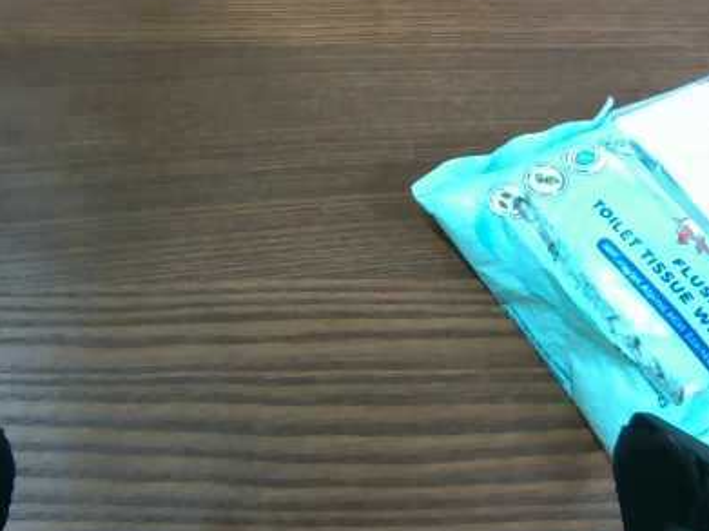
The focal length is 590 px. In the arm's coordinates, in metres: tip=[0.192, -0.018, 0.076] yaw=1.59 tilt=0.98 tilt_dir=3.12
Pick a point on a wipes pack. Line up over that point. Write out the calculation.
Wipes pack: at (668, 337)
Spot straight below the gripper: (292, 507)
Error right in the picture ≈ 0.109 m
Error up in the picture ≈ 0.044 m
Picture right, in the arm's axes = (cos(yaw), sin(yaw)) = (cos(1.59), sin(1.59)) = (-0.019, 1.000)
Picture up, in the arm's axes = (-sin(yaw), cos(yaw)) = (-1.000, -0.019)
Move = error right × picture right + error up × picture up = 0.109 × (-0.019, 1.000) + 0.044 × (-1.000, -0.019) = (-0.046, 0.108) m
Target = tip + move = (0.192, -0.018) + (-0.046, 0.108) = (0.146, 0.090) m
Length of the move = √((-0.046)² + 0.108²) = 0.117 m
Lined up to begin with (within 0.02 m)? 0.117 ≥ 0.02, so no
